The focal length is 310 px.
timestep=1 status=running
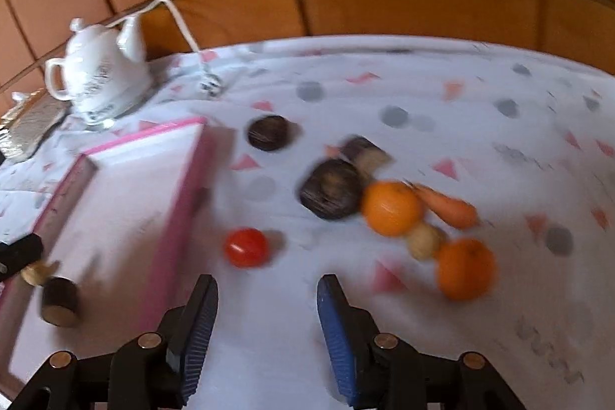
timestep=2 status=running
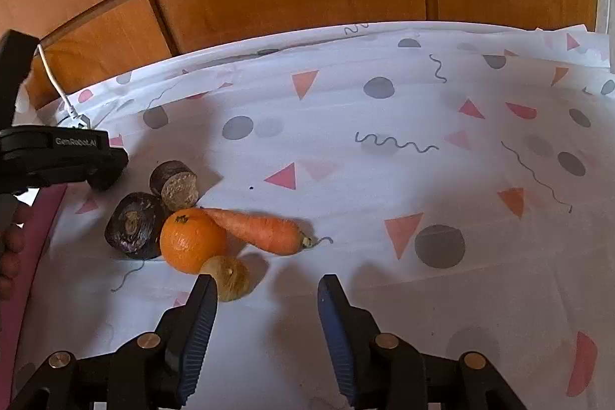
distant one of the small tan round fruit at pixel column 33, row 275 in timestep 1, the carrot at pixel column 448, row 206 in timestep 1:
the small tan round fruit
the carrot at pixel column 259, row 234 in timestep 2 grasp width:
0.018 m
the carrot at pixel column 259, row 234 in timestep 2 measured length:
0.056 m
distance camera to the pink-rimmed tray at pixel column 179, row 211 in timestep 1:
0.228 m
